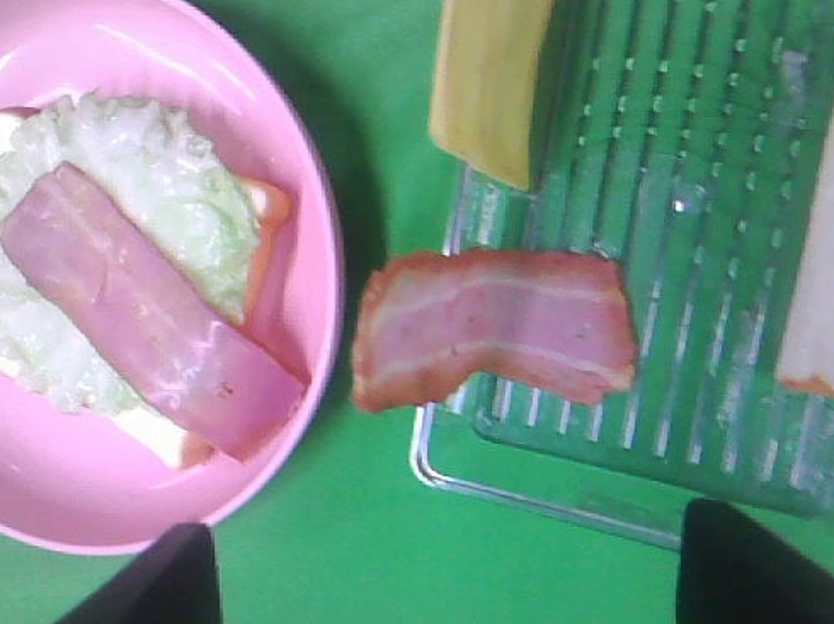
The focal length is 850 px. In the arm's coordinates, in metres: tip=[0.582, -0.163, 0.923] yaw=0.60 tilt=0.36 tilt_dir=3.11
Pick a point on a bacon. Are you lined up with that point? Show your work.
Bacon: pixel (536, 318)
Going straight down, the gripper lands at: (571, 366)
Error right in the image ≈ -0.013 m
Error up in the image ≈ 0.016 m
Image right, in the arm's axes = (cos(yaw), sin(yaw)) = (cos(0.60), sin(0.60)) = (0.825, 0.565)
Image up, in the arm's axes = (-sin(yaw), cos(yaw)) = (-0.565, 0.825)
Move = error right × image right + error up × image up = -0.013 × (0.825, 0.565) + 0.016 × (-0.565, 0.825) = (-0.020, 0.006) m
Goal = tip + move = (0.582, -0.163) + (-0.020, 0.006) = (0.562, -0.157) m
Length of the move = √((-0.020)² + 0.006²) = 0.021 m
Lined up (within 0.02 m)? 0.021 ≥ 0.02, so no
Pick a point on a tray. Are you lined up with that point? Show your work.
Tray: pixel (691, 84)
Going straight down, the gripper lands at: (571, 366)
Error right in the image ≈ 0.034 m
Error up in the image ≈ 0.093 m
Image right, in the arm's axes = (cos(yaw), sin(yaw)) = (cos(0.60), sin(0.60)) = (0.825, 0.565)
Image up, in the arm's axes = (-sin(yaw), cos(yaw)) = (-0.565, 0.825)
Move = error right × image right + error up × image up = 0.034 × (0.825, 0.565) + 0.093 × (-0.565, 0.825) = (-0.024, 0.096) m
Goal = tip + move = (0.582, -0.163) + (-0.024, 0.096) = (0.558, -0.067) m
Length of the move = √((-0.024)² + 0.096²) = 0.099 m
Lined up (within 0.02 m)? 0.099 ≥ 0.02, so no
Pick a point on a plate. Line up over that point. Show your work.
Plate: pixel (55, 480)
Going straight down, the gripper lands at: (571, 366)
Error right in the image ≈ -0.201 m
Error up in the image ≈ -0.054 m
Image right, in the arm's axes = (cos(yaw), sin(yaw)) = (cos(0.60), sin(0.60)) = (0.825, 0.565)
Image up, in the arm's axes = (-sin(yaw), cos(yaw)) = (-0.565, 0.825)
Move = error right × image right + error up × image up = -0.201 × (0.825, 0.565) + (-0.054) × (-0.565, 0.825) = (-0.135, -0.158) m
Goal = tip + move = (0.582, -0.163) + (-0.135, -0.158) = (0.447, -0.321) m
Length of the move = √((-0.135)² + (-0.158)²) = 0.208 m
Lined up before the move (within 0.02 m)? 0.208 ≥ 0.02, so no
